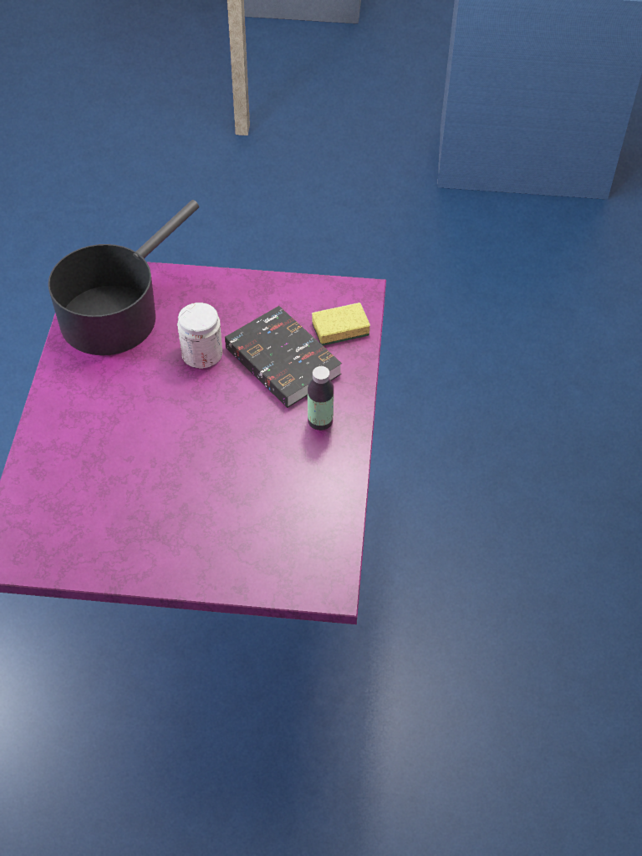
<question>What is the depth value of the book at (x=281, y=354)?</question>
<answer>223 centimetres</answer>
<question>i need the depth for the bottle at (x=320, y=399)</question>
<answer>208 centimetres</answer>
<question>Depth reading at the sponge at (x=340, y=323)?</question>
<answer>228 centimetres</answer>
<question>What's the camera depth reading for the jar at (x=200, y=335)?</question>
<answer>217 centimetres</answer>
